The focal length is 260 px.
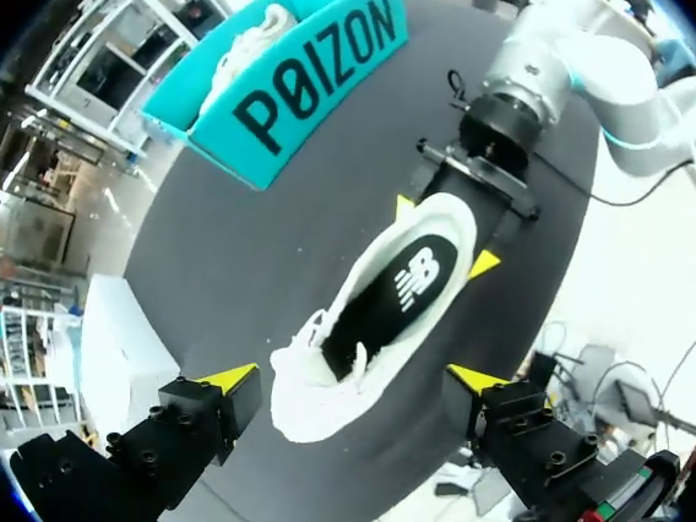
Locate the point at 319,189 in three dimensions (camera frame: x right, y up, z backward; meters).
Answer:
(-0.038, 0.094, -0.329)

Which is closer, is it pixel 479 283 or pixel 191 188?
pixel 479 283

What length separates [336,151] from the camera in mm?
334

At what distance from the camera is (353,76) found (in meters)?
0.330

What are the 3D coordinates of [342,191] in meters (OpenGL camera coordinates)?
(-0.007, 0.088, -0.320)

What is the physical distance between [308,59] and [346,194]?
7.49 inches

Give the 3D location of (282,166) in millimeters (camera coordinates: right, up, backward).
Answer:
(-95, 138, -349)

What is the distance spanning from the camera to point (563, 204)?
24.2cm

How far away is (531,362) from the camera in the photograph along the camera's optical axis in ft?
2.369

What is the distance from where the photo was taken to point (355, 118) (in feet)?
1.107

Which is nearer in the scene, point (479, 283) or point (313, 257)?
point (479, 283)

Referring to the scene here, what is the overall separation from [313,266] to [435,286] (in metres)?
0.149

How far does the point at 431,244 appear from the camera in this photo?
240mm

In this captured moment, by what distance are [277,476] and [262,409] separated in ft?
0.385

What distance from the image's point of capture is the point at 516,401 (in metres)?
0.058

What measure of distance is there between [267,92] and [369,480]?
1.627 ft

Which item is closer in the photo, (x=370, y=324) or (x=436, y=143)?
(x=370, y=324)

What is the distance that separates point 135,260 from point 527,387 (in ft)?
2.143

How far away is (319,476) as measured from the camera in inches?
10.25

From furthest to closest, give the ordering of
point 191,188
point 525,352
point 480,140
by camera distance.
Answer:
point 191,188, point 525,352, point 480,140

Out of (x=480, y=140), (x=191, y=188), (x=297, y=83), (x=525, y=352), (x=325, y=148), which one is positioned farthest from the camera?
(x=191, y=188)

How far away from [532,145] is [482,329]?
19.3 cm

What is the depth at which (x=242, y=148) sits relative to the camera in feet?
0.900
